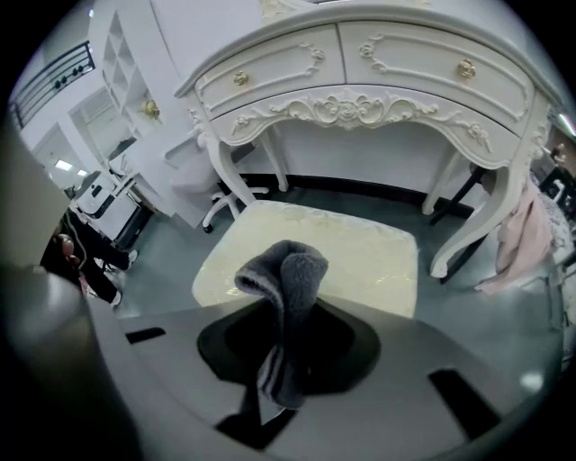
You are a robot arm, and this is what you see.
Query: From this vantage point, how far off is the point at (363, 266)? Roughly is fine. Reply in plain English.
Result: Measured from the camera, the point at (363, 266) is 16 centimetres away.
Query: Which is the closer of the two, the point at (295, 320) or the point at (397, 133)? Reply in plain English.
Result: Between the point at (295, 320) and the point at (397, 133), the one that comes first in depth is the point at (295, 320).
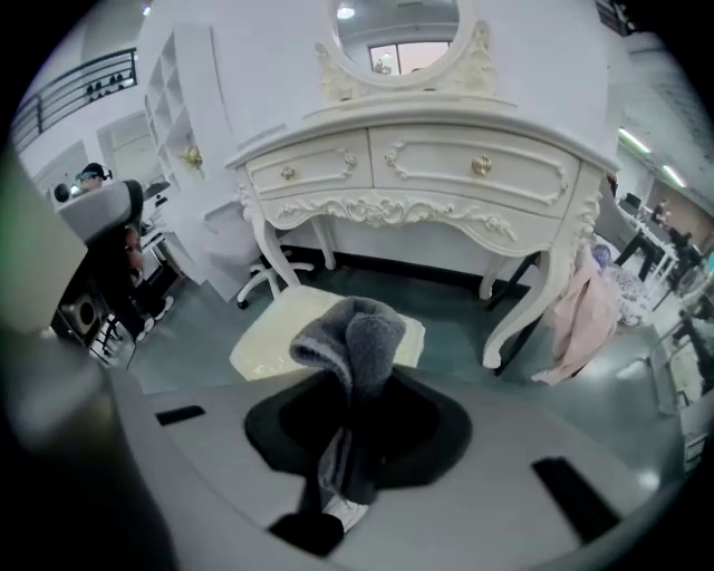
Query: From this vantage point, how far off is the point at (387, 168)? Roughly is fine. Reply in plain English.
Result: Measured from the camera, the point at (387, 168) is 29 centimetres away.
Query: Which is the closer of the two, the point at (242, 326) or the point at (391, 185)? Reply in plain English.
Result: Between the point at (242, 326) and the point at (391, 185), the one that comes first in depth is the point at (391, 185).
